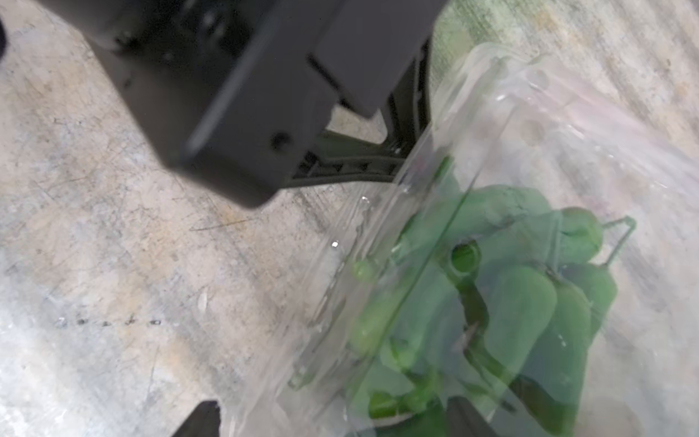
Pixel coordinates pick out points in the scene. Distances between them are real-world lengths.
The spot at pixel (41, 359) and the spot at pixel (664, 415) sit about 12 inches from each other.
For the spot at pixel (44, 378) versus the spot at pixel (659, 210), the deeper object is the spot at pixel (659, 210).
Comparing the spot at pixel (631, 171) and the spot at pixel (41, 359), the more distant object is the spot at pixel (631, 171).
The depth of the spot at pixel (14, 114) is 6 inches.
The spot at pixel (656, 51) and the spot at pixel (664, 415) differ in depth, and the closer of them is the spot at pixel (664, 415).
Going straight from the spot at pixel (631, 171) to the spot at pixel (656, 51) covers 4 inches.
